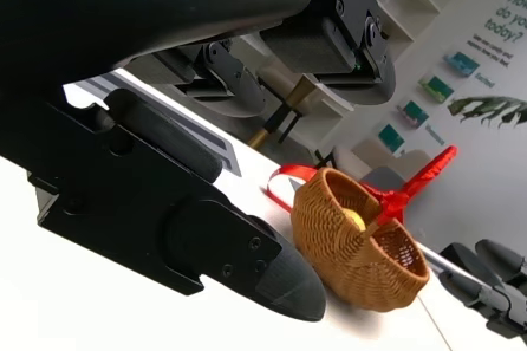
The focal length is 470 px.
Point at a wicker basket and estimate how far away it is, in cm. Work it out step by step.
Location: (375, 266)
Opposite edges: (298, 190), (412, 300)
Size in the image = √((412 - 298)² + (300 - 190)²) = 158 px
Real size ≈ 17.3 cm
Distance = focal length · real size / size in the image = 470 · 17.3 / 158 = 51.5 cm
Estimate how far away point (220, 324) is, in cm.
36.2
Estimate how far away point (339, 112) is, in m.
4.096
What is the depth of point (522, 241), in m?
2.645
